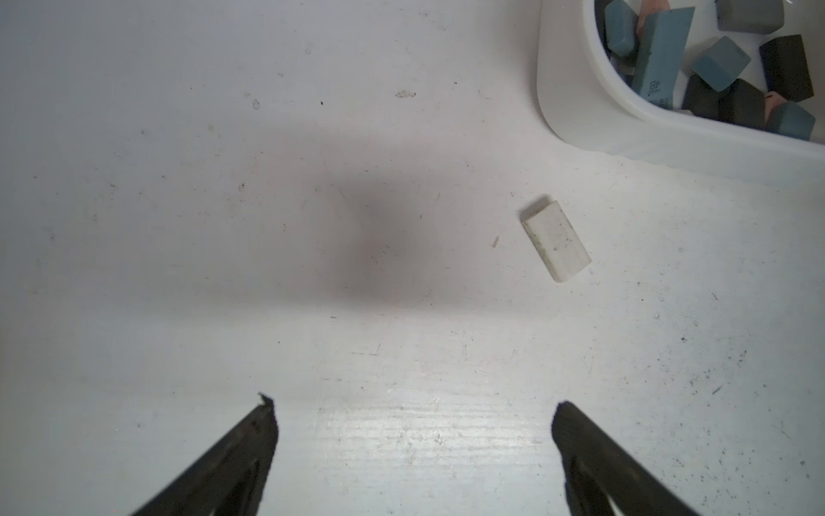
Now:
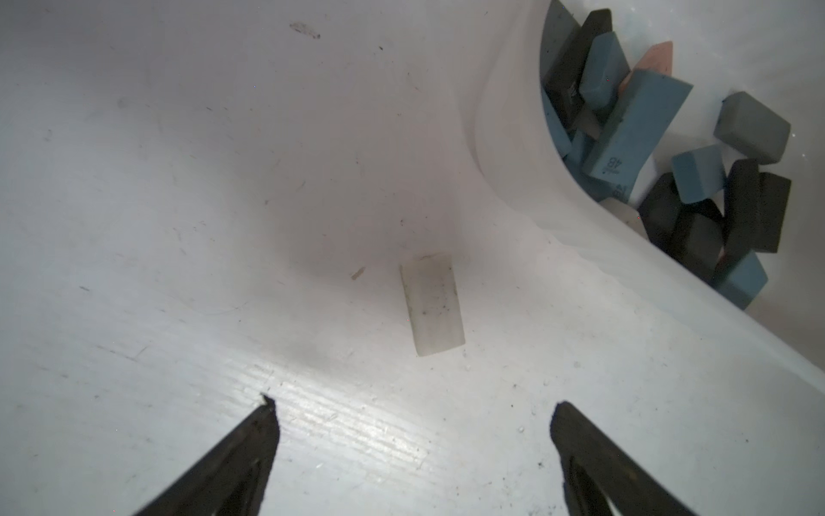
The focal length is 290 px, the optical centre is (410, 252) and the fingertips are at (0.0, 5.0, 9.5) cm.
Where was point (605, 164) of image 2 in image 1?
[648, 88]
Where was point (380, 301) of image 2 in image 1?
[517, 255]
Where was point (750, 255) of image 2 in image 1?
[791, 106]
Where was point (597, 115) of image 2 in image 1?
[627, 59]
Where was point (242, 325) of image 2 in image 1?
[434, 306]
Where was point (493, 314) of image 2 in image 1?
[601, 234]
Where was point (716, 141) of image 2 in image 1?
[724, 33]
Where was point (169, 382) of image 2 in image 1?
[401, 363]
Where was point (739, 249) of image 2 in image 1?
[780, 105]
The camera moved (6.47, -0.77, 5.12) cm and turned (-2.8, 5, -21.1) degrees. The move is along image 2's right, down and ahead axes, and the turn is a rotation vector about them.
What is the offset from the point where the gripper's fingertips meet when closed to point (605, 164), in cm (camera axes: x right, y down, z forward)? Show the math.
Match in image 1: (648, 88)
Lens distortion: small, but non-square pixels can throw off triangulation
Depth by eye ≈ 13.9 cm
Right of the camera ≈ 9.4 cm
Down from the camera ≈ -3.9 cm
Offset = (right, down, depth) - fingertips = (9.4, -3.9, 13.9) - (0.0, 5.0, 9.5) = (9.4, -8.9, 4.4) cm
Between the fingers? no
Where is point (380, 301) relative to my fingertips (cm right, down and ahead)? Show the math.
Match in image 1: (517, 255)
Lens distortion: small
Corrected for the turn = (517, 255) rotated by (2.8, -5, 21.1) degrees = (484, 274)
Parallax in x = 484 - 380 = 104 px
Pixels from centre = 484 - 410 = 74 px
Depth = (focal length × move right - pixels from centre × move ahead) / parallax = (290 × 6.47 - 74 × 5.12) / 104 = (1876.3 - 378.88) / 104 = 1497.42 / 104 = 14.4 cm
Right of the camera = (x - centre x) × depth / focal length = (380 - 410) × 14.4 / 290 = -1.5 cm
Down from the camera = (y - centre y) × depth / focal length = (301 - 252) × 14.4 / 290 = 2.4 cm
Offset = (right, down, depth) - fingertips = (-1.5, 2.4, 14.4) - (0.0, 5.0, 9.5) = (-1.5, -2.6, 4.9) cm
Between the fingers? no
